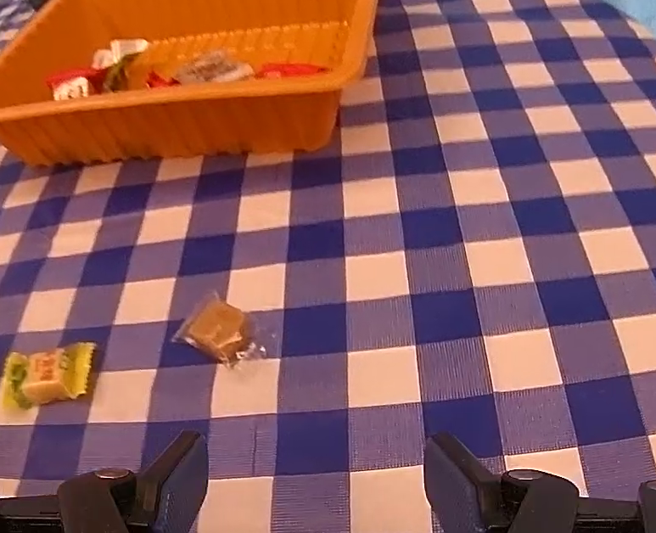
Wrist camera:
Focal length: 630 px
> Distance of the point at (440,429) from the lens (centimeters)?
22.9 cm from the camera.
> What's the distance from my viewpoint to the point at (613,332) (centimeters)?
About 24.5 cm.
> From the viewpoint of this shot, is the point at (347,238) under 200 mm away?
No.
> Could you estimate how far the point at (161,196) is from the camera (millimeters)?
The depth is 358 mm.
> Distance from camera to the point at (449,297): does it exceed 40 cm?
No.
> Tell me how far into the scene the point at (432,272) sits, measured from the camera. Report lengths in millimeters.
Its depth is about 285 mm.
